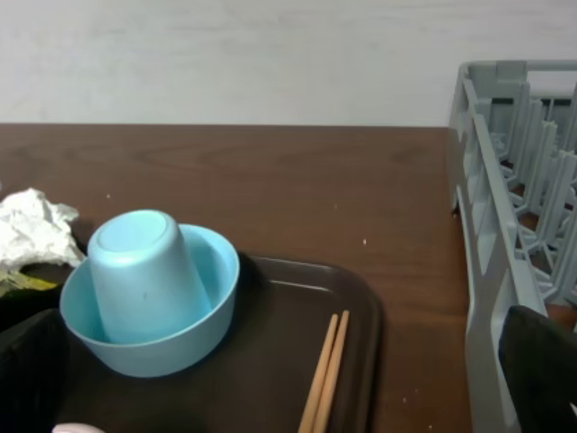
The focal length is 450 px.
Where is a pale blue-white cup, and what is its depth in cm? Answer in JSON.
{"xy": [151, 298], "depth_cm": 26.7}
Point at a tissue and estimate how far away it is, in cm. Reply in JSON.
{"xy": [14, 234], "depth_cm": 38.9}
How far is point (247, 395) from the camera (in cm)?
27.1
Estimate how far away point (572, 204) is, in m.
0.340
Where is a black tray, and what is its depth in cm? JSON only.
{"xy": [240, 392], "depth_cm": 27.4}
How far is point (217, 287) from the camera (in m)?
0.317
